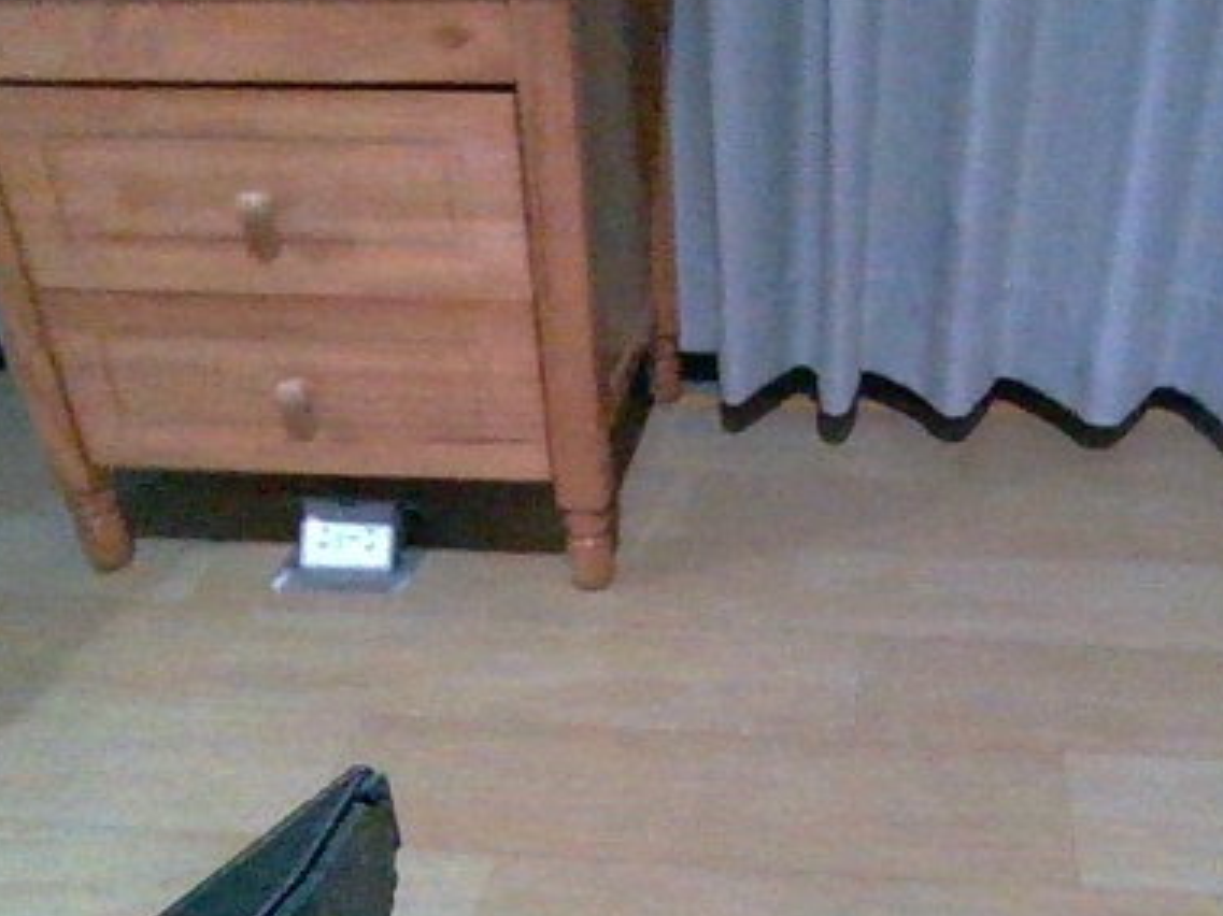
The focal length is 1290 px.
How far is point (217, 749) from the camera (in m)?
0.910
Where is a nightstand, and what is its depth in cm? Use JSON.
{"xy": [311, 175], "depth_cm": 85.5}
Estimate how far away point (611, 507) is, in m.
1.042
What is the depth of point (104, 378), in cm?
94.3
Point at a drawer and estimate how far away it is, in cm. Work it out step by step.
Position in the image: (153, 185)
Edges: (3, 190), (520, 195)
Size in the image = √((520 - 3)² + (195 - 190)²) = 517 px
Actual size ≈ 36.3 cm
Distance = focal length × actual size / size in the image = 1290 × 36.3 / 517 = 90.6 cm
